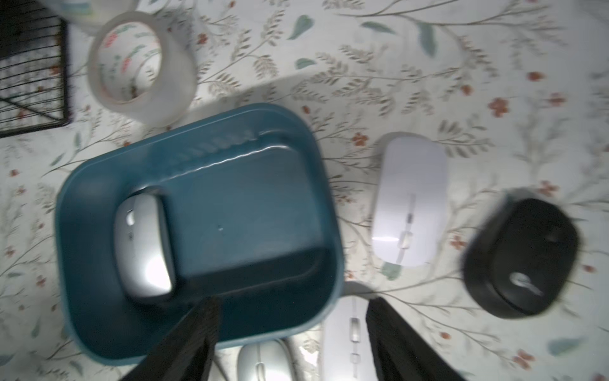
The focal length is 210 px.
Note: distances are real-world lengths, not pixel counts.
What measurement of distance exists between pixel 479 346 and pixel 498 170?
15.0 centimetres

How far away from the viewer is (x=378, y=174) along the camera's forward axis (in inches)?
8.45

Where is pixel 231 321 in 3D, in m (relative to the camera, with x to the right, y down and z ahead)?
(-0.054, 0.106, 0.180)

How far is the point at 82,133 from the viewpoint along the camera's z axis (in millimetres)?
271

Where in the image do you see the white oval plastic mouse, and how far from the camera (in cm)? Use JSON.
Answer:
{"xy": [408, 200], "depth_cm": 18.8}

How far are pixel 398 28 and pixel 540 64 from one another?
0.131 meters

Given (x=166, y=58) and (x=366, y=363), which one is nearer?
(x=366, y=363)

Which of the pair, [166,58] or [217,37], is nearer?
[166,58]

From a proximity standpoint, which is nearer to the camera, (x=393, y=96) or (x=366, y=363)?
(x=366, y=363)

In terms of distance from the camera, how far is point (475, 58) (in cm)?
20.5

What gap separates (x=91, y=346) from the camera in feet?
0.589

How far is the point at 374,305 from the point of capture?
0.090 meters

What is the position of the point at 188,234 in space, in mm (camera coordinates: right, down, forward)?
(-119, 49, 237)

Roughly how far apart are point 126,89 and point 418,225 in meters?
0.343

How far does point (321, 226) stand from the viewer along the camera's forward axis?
21.6cm

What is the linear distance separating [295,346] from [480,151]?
10.00 inches

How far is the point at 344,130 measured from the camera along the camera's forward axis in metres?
0.221

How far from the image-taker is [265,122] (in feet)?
0.613
